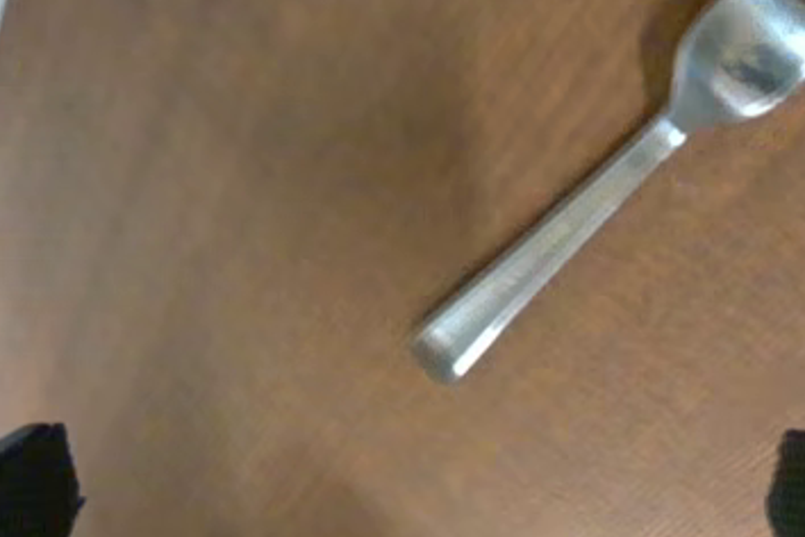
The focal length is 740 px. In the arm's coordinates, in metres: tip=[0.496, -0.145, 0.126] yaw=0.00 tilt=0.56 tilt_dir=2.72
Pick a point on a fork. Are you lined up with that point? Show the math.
Fork: pixel (794, 5)
Spot straight below the gripper: (650, 234)
Gap right in the picture ≈ 0.031 m
Gap up in the picture ≈ 0.061 m
Picture right, in the arm's axes = (cos(yaw), sin(yaw)) = (cos(0.00), sin(0.00)) = (1.000, 0.000)
Picture up, in the arm's axes = (-sin(yaw), cos(yaw)) = (0.000, 1.000)
Move = gap right * picture right + gap up * picture up = 0.031 * (1.000, 0.000) + 0.061 * (0.000, 1.000) = (0.031, 0.061) m
Goal = tip + move = (0.496, -0.145) + (0.031, 0.061) = (0.527, -0.084) m
Length of the move = sqrt(0.031^2 + 0.061^2) = 0.068 m
Lined up (within 0.02 m)? 0.068 >= 0.02, so no
